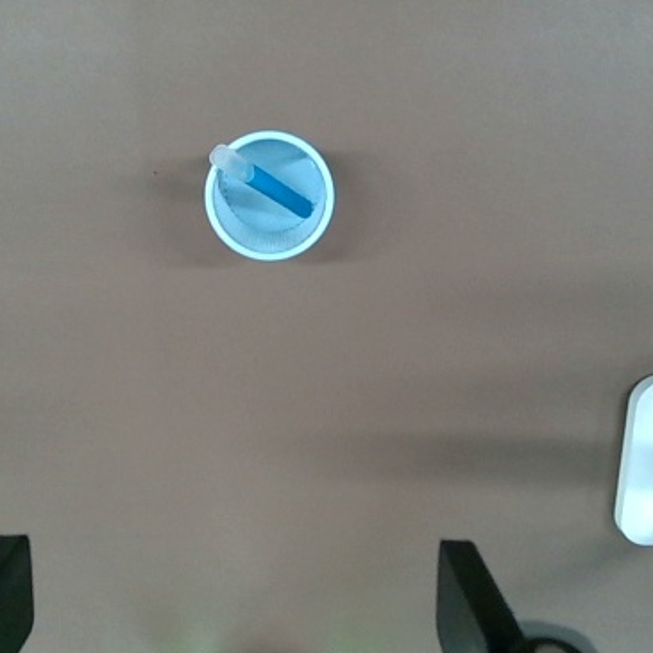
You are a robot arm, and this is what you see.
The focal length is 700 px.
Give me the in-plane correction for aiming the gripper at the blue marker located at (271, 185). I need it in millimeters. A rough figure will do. Right 2 millimeters and up 107 millimeters
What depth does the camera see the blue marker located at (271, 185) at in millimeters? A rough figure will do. 516 millimeters
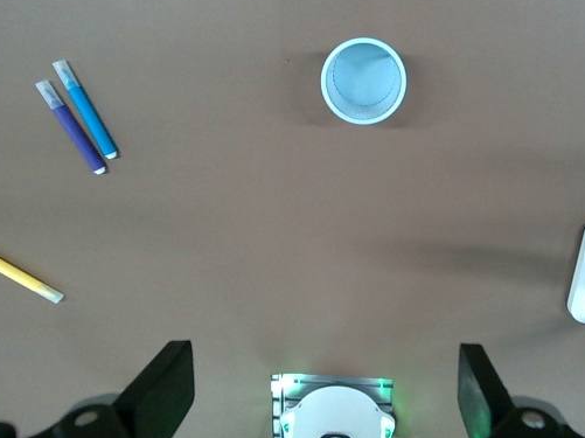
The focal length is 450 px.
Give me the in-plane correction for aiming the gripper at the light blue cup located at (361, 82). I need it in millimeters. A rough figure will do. Right 15 millimeters and up 147 millimeters
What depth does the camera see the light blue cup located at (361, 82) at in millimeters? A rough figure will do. 567 millimeters
